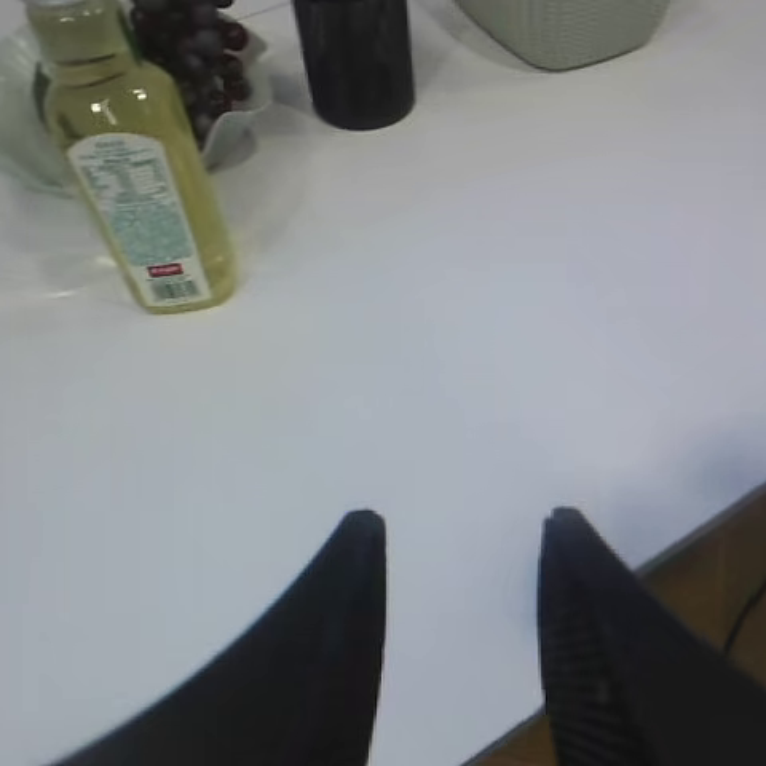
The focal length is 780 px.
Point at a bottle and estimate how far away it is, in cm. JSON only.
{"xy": [144, 192], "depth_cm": 39.9}
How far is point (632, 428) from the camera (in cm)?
41.5
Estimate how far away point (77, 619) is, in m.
0.355
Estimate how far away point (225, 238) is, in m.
0.468
